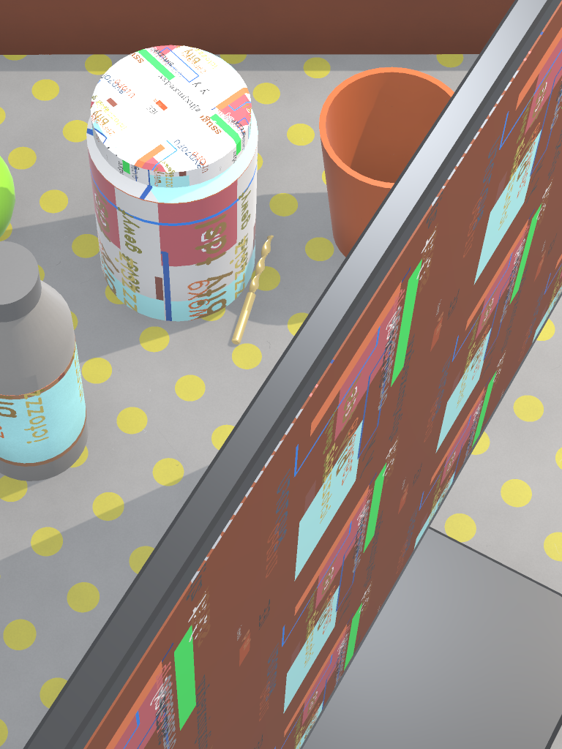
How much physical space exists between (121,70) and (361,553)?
0.289m

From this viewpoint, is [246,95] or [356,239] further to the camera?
[356,239]

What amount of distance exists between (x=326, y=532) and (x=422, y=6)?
1.559 feet

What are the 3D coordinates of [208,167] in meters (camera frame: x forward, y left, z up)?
(0.729, 0.030, 0.087)

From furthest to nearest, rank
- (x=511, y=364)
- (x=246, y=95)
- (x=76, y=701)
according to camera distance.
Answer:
(x=246, y=95)
(x=511, y=364)
(x=76, y=701)

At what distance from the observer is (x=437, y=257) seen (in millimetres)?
435

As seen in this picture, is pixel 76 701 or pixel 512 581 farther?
pixel 512 581

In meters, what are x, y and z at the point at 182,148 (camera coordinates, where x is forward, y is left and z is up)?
(0.728, 0.041, 0.095)

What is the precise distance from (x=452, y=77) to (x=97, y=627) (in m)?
0.352

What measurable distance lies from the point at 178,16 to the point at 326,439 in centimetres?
51.8

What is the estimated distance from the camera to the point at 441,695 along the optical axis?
2.390 ft

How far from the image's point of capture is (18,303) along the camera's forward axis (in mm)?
676

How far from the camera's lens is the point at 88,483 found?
30.89 inches

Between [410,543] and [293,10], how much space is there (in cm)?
34.2

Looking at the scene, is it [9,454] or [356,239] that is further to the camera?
[356,239]

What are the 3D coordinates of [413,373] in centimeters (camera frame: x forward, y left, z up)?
(48.2, -3.7, 0.0)

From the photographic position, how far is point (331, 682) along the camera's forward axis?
0.630m

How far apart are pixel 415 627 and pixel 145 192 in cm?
22.0

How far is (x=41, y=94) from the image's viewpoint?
0.895 metres

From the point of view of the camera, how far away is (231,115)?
2.418ft

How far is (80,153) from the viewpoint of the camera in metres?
0.877

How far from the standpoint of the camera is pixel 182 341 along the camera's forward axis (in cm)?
82.3

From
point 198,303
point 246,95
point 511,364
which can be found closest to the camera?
point 511,364
